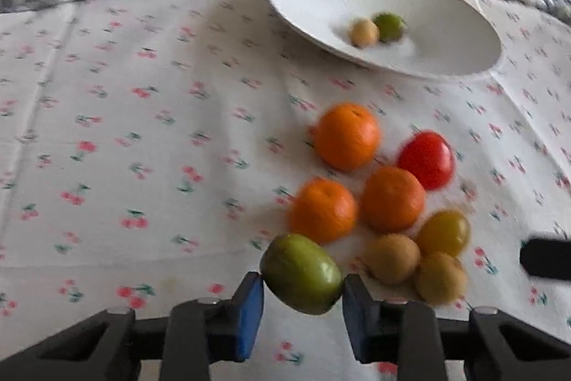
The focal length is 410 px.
After a horizontal flip of the picture, would the red tomato @ (427, 154) sit further to the right or left than the green fruit @ (298, 269)? left
If you push the red tomato @ (427, 154) toward the centre of the photo, on which side of it are you, right or left? right
Is it false that the red tomato @ (427, 154) is closer to the camera than the green fruit @ (298, 269)? yes
